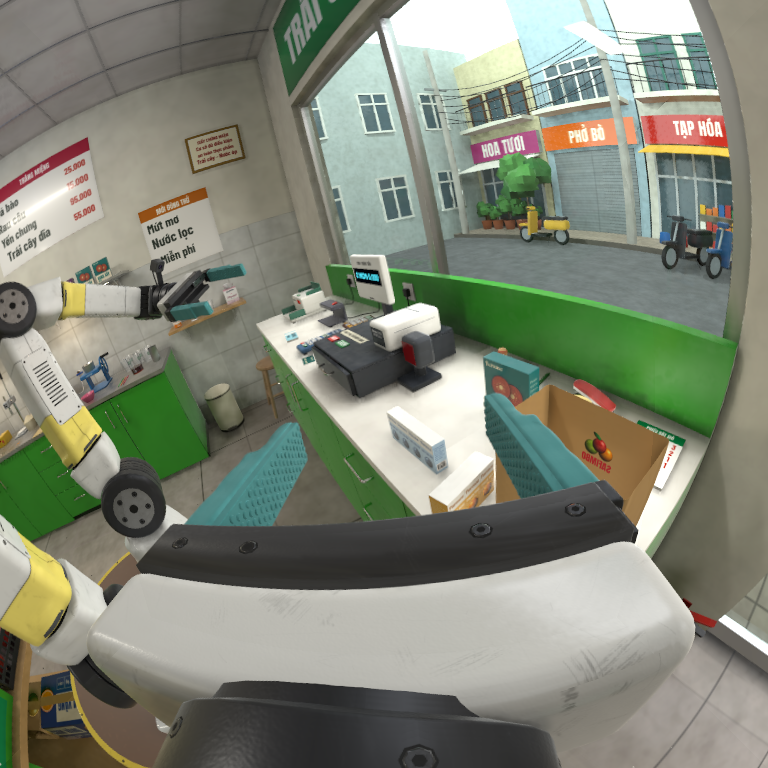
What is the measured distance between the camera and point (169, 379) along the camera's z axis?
2.185 metres

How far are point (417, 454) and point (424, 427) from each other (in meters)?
0.073

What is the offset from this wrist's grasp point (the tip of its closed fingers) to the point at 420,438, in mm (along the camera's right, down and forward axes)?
(75, 93, 554)

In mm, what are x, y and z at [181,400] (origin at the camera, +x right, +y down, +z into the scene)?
(-1546, 126, 2322)

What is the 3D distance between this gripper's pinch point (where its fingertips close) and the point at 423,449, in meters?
0.583

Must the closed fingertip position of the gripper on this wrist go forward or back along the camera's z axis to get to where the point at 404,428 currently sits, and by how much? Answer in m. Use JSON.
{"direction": "forward", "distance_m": 0.612}

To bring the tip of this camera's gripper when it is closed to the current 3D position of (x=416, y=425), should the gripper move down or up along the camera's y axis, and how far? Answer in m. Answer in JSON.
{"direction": "down", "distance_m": 0.070}

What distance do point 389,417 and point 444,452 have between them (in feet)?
0.597

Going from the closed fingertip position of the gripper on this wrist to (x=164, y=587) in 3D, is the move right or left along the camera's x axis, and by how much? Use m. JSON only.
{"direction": "left", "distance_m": 0.050}

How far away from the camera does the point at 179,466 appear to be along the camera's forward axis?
2.363 metres

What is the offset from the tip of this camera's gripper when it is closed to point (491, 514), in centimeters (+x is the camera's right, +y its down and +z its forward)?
(1.8, 0.3, -11.7)

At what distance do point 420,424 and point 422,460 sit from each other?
8.5 centimetres

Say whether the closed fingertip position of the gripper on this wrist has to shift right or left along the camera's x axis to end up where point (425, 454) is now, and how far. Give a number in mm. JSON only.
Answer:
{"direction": "right", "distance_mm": 88}

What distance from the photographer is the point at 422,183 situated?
1.299m

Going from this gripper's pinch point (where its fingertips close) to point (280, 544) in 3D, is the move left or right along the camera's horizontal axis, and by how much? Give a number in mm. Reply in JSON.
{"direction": "left", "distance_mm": 27}

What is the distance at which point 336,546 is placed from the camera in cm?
6.5

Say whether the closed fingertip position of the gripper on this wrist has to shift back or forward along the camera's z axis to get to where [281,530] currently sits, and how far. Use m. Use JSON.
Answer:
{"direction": "back", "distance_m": 0.111}

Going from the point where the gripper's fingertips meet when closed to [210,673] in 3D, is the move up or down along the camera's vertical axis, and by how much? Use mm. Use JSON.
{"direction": "down", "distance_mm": 19}

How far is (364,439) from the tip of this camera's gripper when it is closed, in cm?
74.7

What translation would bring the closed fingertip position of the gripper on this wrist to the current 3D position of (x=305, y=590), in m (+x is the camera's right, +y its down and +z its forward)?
(-0.019, 0.013, -0.130)
